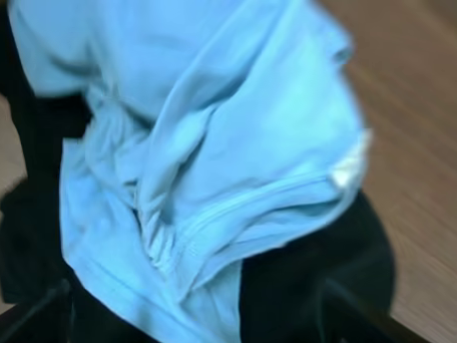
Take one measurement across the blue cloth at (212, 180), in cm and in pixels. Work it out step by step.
True size ≈ 17.2 cm
Opposite edges: (60, 180), (361, 180)
Size in the image = 361 − 60 = 301 px
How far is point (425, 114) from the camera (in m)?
0.276
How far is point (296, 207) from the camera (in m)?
0.169
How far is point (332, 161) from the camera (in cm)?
16.1
